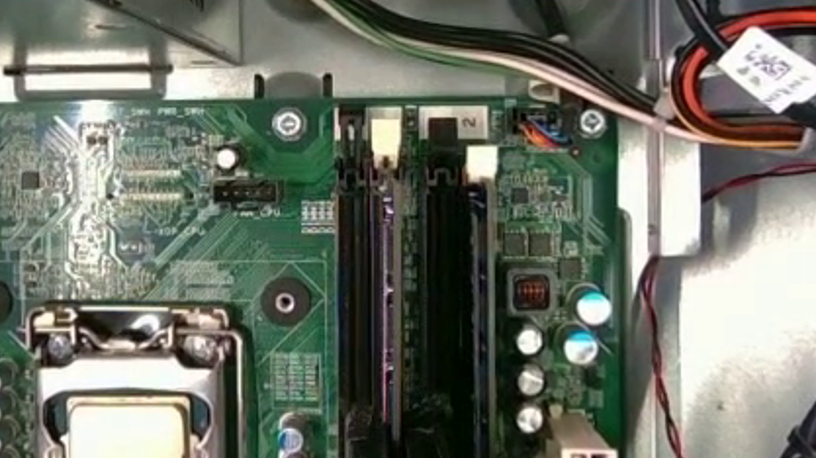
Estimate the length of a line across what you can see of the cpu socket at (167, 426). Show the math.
True size ≈ 5.0 cm
Endpoints: (37, 434), (246, 422)
Size in pixels = √((246 - 37)² + (434 - 422)²) = 209 px
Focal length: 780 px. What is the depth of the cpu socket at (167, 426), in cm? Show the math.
Distance from the camera = focal length · true size / size in pixels = 780 · 5.0 / 209 = 18.7 cm
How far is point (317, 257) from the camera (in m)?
0.188
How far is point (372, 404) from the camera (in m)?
0.167
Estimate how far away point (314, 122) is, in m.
0.189
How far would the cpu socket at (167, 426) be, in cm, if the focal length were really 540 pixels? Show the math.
Distance from the camera = focal length · true size / size in pixels = 540 · 5.0 / 209 = 12.9 cm
